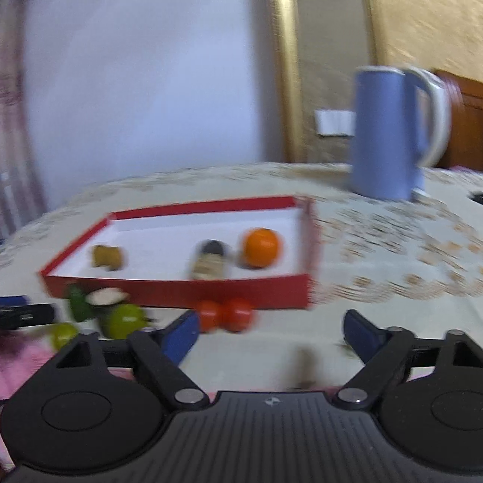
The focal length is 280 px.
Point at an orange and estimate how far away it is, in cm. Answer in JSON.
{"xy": [261, 243], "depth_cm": 27.0}
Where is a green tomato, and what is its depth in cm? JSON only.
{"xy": [62, 333], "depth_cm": 16.6}
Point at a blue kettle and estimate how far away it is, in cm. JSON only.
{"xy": [391, 146], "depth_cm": 39.9}
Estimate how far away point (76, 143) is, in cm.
95.0
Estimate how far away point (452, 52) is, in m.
0.76
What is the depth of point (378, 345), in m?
0.09
